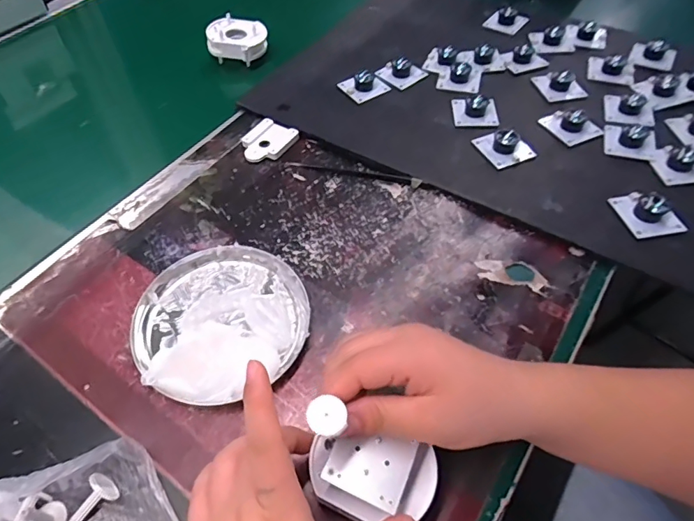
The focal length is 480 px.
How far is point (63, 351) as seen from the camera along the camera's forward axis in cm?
34.1

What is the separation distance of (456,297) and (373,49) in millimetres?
371

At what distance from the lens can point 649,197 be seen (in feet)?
1.333

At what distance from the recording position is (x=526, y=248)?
39.8 centimetres

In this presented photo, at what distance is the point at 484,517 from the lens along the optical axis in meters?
0.286

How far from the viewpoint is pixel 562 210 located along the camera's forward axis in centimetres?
41.7

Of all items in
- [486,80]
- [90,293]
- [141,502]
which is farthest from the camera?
[486,80]

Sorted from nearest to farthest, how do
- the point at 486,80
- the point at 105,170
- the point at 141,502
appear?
1. the point at 141,502
2. the point at 486,80
3. the point at 105,170

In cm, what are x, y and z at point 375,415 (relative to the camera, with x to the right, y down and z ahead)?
(1.5, 8.1, 25.3)

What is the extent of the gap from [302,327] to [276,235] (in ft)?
0.320

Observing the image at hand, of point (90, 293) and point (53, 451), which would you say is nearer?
point (53, 451)

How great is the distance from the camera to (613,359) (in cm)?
110.8

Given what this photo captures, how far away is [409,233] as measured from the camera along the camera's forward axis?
41.1 centimetres

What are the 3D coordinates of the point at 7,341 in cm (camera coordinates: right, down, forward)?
(-25.8, 6.1, 34.5)

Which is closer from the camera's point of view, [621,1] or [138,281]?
[138,281]

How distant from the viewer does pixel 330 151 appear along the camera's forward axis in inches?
18.45

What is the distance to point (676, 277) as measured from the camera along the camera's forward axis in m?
0.373

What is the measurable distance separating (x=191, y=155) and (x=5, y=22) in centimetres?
41.7

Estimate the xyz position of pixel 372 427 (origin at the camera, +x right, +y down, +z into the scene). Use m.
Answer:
(0.013, 0.088, 0.254)

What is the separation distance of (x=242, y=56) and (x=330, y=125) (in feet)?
0.534

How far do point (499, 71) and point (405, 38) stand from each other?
0.135 metres

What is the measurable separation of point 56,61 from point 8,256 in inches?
18.38

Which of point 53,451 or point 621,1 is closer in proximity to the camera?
point 53,451
